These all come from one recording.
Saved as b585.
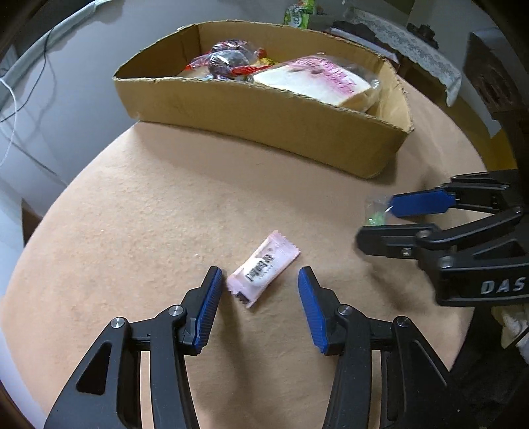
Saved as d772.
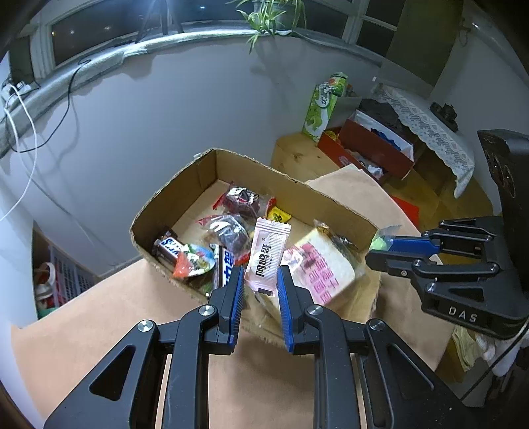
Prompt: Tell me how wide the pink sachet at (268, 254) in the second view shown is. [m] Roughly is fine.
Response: 0.02 m or so.

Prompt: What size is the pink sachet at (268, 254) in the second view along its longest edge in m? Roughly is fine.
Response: That's around 0.04 m.

